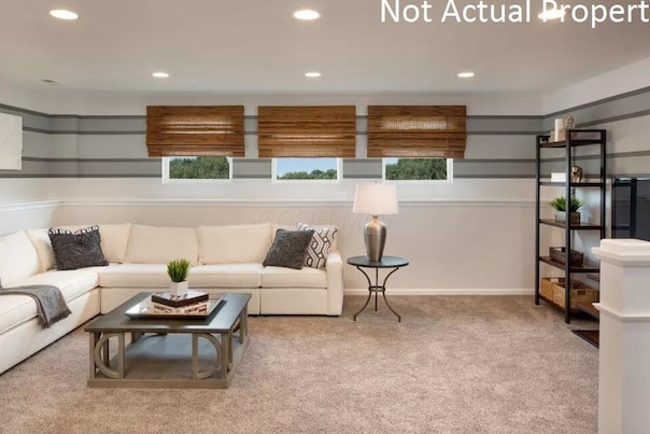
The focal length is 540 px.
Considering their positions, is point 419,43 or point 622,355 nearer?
point 622,355

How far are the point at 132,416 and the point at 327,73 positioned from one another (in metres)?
3.15

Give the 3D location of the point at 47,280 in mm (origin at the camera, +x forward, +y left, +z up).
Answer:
(4394, 2270, -520)

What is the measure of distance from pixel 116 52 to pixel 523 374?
3.63 metres

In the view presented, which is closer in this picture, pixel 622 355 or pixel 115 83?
pixel 622 355

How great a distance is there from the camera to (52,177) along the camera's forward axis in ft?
19.8

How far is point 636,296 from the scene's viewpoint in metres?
1.33

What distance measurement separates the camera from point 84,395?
315 centimetres

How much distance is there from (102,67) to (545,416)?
13.6ft

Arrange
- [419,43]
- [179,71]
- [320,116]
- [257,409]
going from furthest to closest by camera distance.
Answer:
[320,116] → [179,71] → [419,43] → [257,409]

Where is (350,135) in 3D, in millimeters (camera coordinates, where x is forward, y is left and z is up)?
(5892, -278, 898)

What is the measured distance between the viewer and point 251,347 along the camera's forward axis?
4.04 meters

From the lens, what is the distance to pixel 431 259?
19.5 feet

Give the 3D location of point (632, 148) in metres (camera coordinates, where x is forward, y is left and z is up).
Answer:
(4.29, -2.46, 0.55)

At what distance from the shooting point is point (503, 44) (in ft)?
12.0

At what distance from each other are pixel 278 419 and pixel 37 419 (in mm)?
1273

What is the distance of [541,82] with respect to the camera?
512cm

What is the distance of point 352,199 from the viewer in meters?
5.93

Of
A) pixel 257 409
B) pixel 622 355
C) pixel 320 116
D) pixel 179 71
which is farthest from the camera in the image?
pixel 320 116

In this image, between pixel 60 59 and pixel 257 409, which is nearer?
pixel 257 409

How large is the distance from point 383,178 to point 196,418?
12.4ft

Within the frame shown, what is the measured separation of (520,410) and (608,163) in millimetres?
2679

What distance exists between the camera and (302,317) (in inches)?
195
